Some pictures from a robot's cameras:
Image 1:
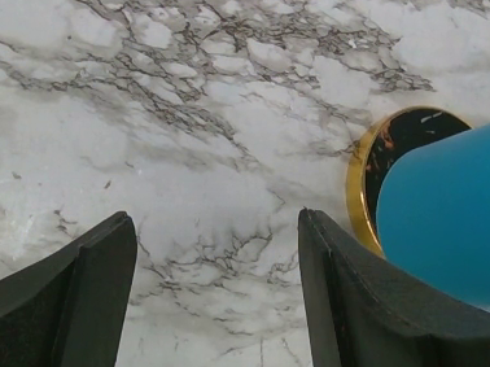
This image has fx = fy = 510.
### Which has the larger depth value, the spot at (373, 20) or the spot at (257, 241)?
the spot at (373, 20)

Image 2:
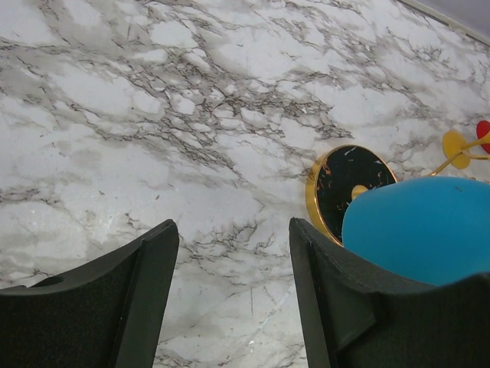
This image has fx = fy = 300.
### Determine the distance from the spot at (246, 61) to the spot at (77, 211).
28.4 cm

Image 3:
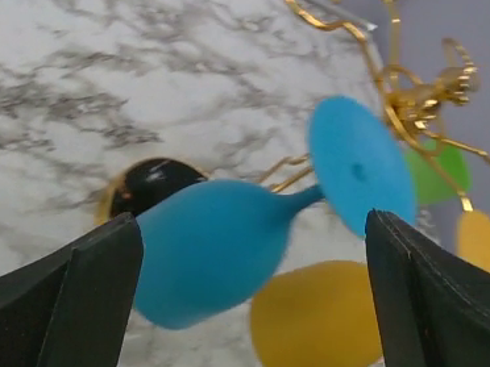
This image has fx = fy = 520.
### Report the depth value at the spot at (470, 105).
91.3 cm

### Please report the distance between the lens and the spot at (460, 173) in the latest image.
66.5 cm

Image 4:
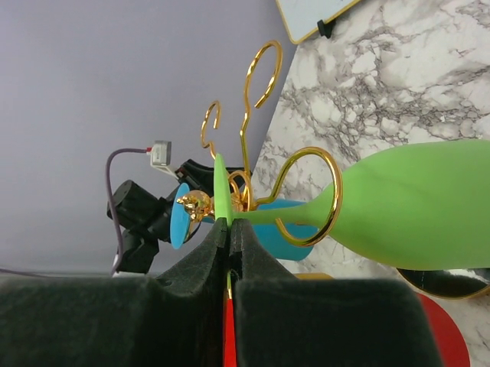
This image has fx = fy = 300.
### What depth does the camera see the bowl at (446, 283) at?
34.6 cm

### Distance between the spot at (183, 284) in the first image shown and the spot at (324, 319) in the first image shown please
23.7 cm

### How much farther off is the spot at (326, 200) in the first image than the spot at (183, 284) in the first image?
5.4 cm

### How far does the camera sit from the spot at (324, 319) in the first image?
10.9 cm

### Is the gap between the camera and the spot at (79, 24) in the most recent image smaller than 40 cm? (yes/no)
no

